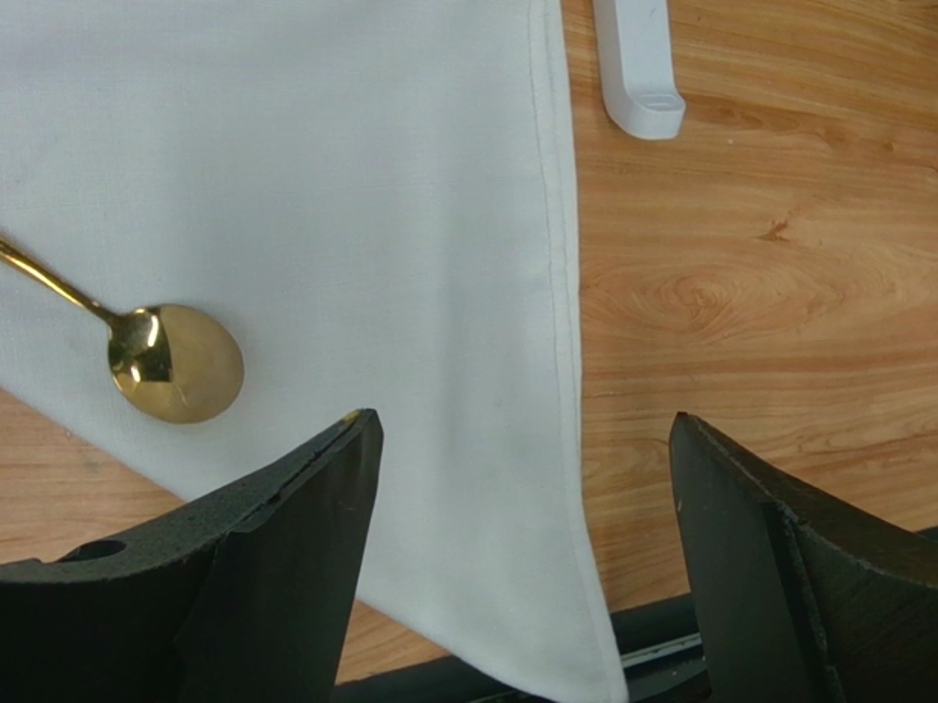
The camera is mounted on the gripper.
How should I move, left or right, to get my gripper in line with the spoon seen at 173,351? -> left
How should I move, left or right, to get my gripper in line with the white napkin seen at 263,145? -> left
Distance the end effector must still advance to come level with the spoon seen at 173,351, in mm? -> approx. 60mm
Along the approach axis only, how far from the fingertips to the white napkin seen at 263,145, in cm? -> approx. 13.6cm
